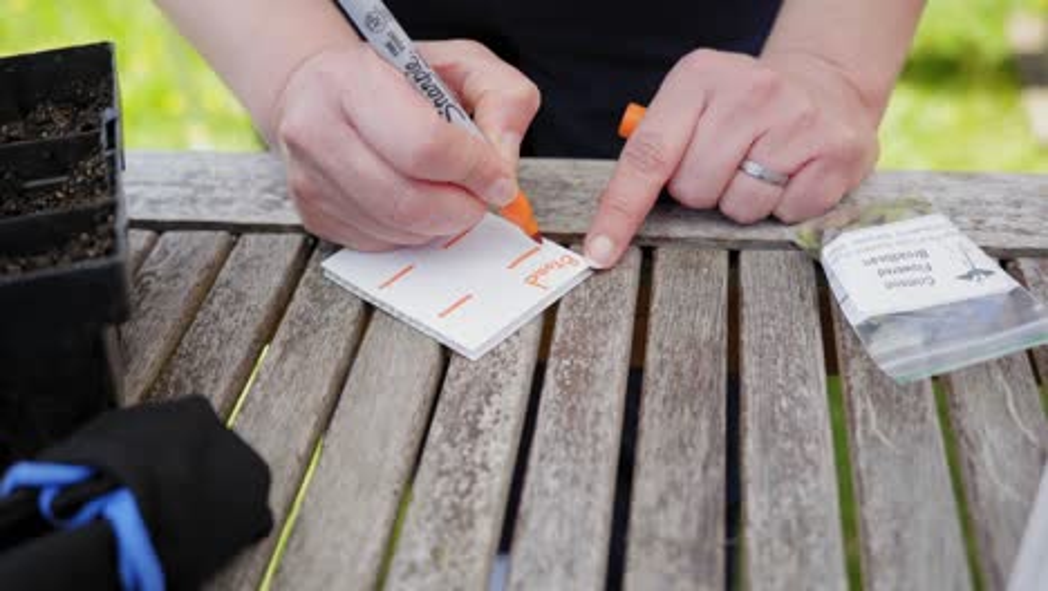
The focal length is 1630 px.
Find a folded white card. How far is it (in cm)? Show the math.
Pixel: (464, 283)
Endpoints: (328, 276), (587, 276)
Apparent size = 587 − 328 = 259 px
Physical size ≈ 9.3 cm
Depth = focal length × physical size ÷ apparent size = 1630 × 9.3 ÷ 259 = 58.5 cm
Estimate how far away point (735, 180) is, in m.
0.606
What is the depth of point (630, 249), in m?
0.600
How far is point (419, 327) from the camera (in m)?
0.562
